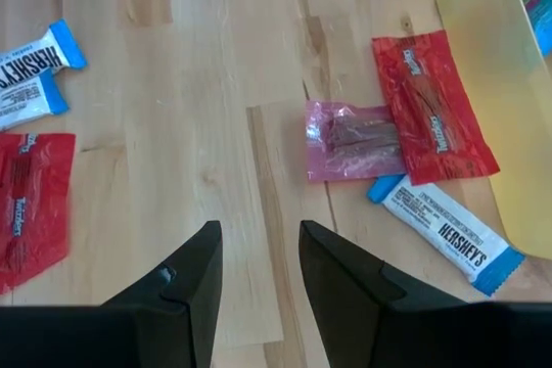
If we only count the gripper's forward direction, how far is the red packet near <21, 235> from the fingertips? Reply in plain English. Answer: Depth-wise, along the approach, the red packet near <21, 235> lies in front of the fingers by 9.5 centimeters.
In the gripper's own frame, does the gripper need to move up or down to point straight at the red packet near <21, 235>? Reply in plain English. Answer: For pointing at the red packet near <21, 235>, the required vertical shift in the gripper frame is down.
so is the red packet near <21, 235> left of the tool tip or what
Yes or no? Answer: yes
